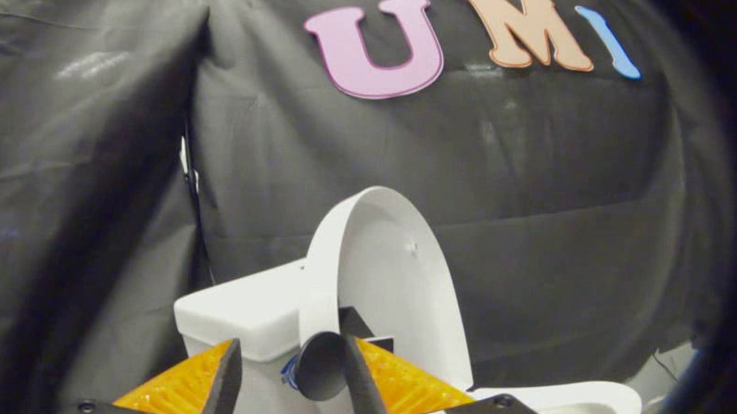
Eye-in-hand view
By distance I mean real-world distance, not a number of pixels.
Please compute the straight-line distance between the point at (148,22) and the point at (143,316).

74.8 cm

Please compute the straight-line distance between the point at (527,199) and the point at (499,355).

42.3 cm

Please compute the straight-line distance between the point at (120,106) and the point at (220,225).

38.1 cm

Check whether the distance from the camera to the point at (220,225) exceeds 40 cm. Answer yes or no.

Yes

Where along the depth axis is the point at (547,226), counting from the camera?

60.7 cm

Of the two, the point at (143,316) and the point at (499,355), which is closest to the camera?

The point at (143,316)

Could you check if the point at (120,106) is closer to the camera than 83 cm? Answer yes or no.

Yes

In this picture, how far from the camera is the point at (148,22)?

43.9 cm

